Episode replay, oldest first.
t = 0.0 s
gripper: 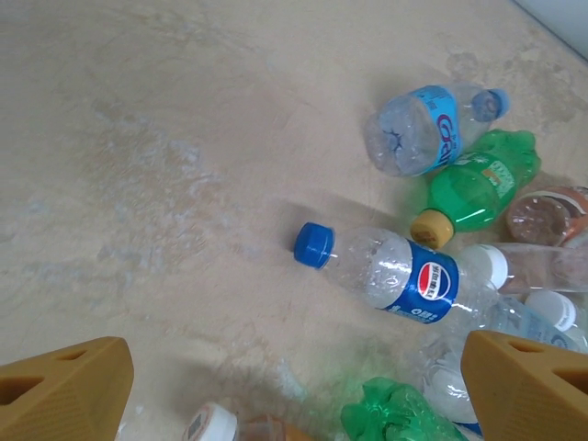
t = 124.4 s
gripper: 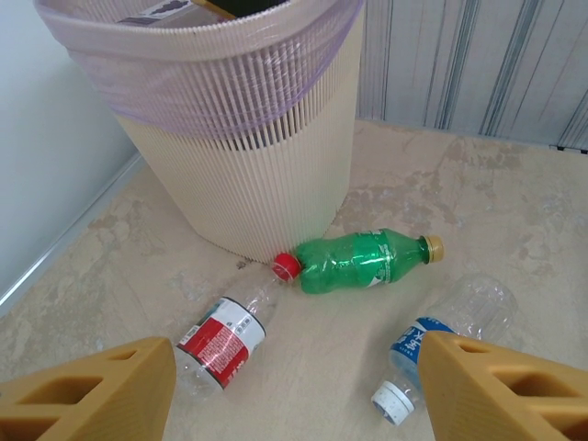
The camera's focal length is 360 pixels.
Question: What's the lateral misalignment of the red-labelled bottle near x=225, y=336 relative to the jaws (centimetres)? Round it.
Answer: left 6

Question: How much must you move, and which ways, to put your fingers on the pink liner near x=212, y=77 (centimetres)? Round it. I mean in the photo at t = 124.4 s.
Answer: left 5; up 5; forward 19

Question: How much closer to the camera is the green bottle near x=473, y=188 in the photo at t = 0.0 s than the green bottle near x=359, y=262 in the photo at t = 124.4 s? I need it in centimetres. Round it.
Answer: 9

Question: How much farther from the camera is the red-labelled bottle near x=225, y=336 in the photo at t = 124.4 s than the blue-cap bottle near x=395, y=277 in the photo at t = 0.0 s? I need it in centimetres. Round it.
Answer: 9

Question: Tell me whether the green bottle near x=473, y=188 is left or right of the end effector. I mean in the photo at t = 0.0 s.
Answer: right

